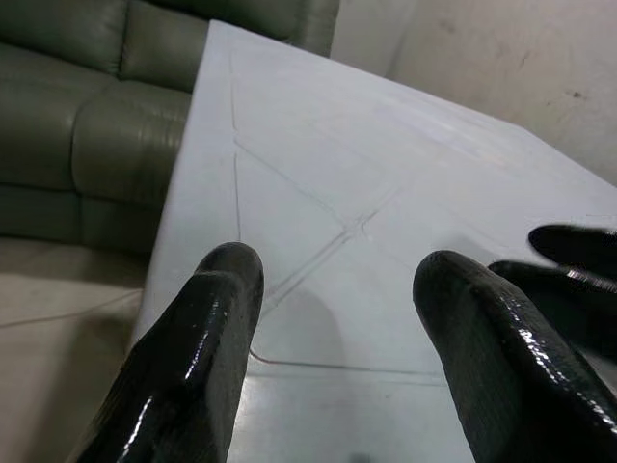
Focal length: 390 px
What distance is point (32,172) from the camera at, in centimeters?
approx. 83.6 centimeters
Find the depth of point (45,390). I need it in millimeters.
approx. 795 millimeters
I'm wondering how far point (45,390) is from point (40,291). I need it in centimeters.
approx. 23.5 centimeters
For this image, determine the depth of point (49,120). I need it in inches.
approx. 32.3 inches
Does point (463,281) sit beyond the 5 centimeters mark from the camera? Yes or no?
yes
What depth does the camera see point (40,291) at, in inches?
approx. 35.8 inches
